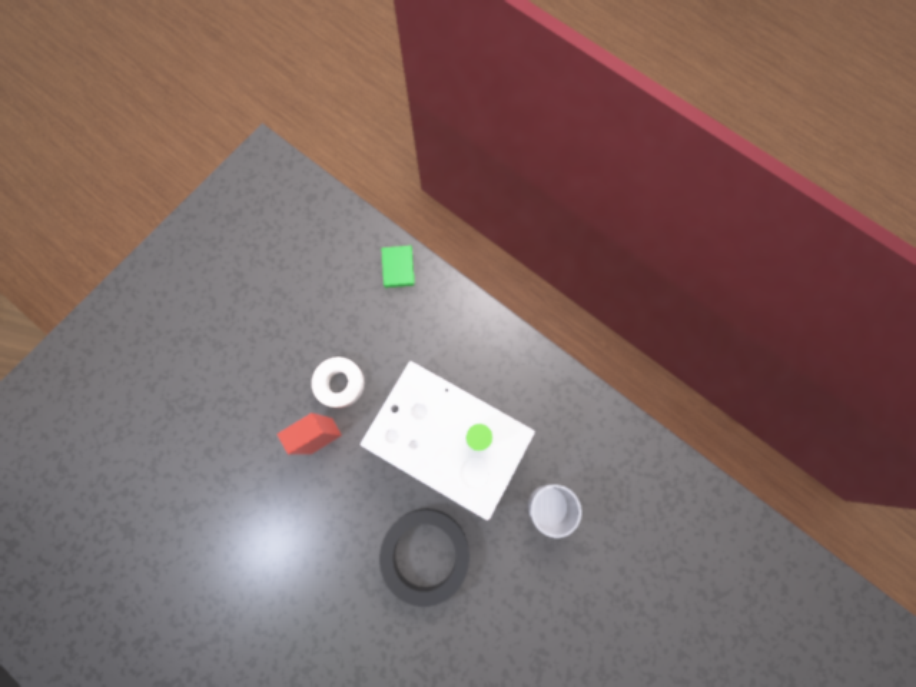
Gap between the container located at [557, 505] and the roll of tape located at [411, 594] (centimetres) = 8
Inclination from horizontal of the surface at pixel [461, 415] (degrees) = 0
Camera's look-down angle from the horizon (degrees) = 77
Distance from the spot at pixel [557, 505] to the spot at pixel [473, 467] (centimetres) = 14
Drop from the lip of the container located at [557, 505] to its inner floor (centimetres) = 5
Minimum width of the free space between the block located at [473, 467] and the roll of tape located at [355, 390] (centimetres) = 5
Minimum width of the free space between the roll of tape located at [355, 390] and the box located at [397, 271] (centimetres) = 11
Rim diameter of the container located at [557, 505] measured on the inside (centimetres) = 5
